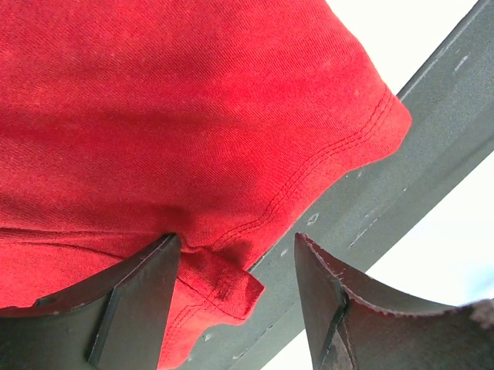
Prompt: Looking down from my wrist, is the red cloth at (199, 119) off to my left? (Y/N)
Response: Y

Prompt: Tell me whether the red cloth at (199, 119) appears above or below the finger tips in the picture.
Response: above

